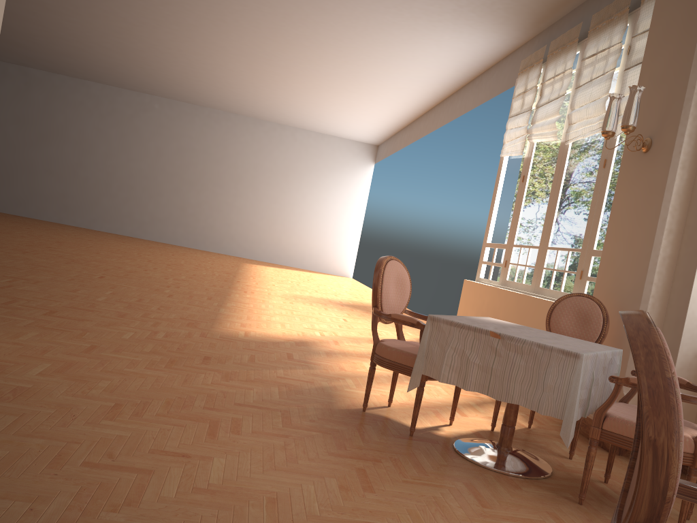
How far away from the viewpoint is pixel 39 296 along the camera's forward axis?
204 inches

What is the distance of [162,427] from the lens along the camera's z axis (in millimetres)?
2657

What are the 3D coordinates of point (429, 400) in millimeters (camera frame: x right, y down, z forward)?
(559, 909, 4182)

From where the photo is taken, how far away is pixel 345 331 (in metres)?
6.71

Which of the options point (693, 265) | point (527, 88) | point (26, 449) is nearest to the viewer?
point (26, 449)

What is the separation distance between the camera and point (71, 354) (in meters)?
3.55

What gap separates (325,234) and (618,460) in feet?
47.7

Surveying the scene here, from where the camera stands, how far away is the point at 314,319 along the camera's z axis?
7.17 metres

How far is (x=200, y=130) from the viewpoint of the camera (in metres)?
17.1

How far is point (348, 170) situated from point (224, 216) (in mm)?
3869

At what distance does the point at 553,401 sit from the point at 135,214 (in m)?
16.0

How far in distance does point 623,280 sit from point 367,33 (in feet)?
20.1

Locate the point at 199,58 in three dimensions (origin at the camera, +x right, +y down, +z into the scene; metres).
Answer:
(-2.95, -4.16, 11.97)

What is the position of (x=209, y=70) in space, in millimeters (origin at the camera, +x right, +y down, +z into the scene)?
(-2941, -4189, 12753)

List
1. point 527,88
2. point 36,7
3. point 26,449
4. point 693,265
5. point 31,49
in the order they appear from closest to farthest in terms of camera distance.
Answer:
point 26,449
point 693,265
point 527,88
point 36,7
point 31,49

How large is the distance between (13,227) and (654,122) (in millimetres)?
12141

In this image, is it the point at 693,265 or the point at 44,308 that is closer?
the point at 693,265

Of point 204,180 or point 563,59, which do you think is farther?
point 204,180

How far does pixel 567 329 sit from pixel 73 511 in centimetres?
306

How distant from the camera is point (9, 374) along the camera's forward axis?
2962 millimetres

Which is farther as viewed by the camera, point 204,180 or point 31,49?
point 204,180

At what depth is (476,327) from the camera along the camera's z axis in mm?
2908

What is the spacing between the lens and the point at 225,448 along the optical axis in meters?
2.56
